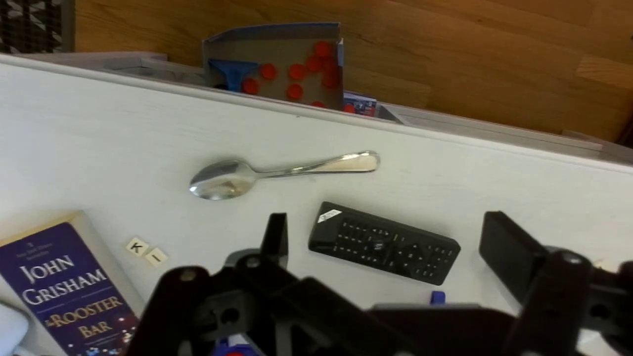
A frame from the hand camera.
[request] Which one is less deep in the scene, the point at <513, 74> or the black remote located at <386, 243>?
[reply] The black remote located at <386, 243>
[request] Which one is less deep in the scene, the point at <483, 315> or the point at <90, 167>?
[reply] The point at <483, 315>
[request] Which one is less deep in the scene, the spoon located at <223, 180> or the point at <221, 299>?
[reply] The point at <221, 299>
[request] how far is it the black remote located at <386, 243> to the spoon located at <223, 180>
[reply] Approx. 183 millimeters
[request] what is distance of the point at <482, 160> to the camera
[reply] Approx. 384 millimeters
